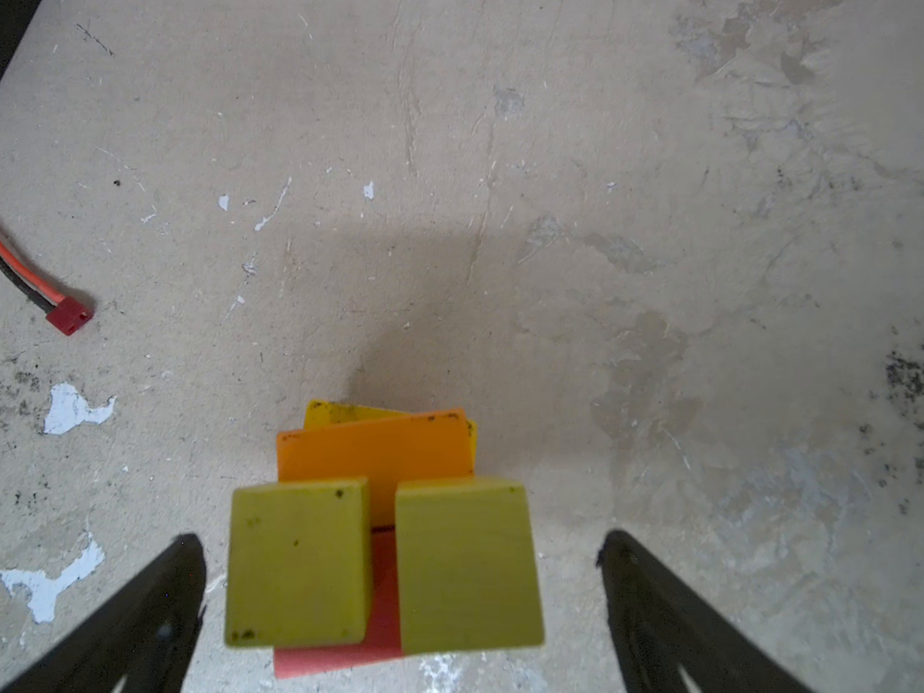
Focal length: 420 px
[request] Point to an orange block, then give the depth in cm.
[reply] x=372, y=454, 12 cm
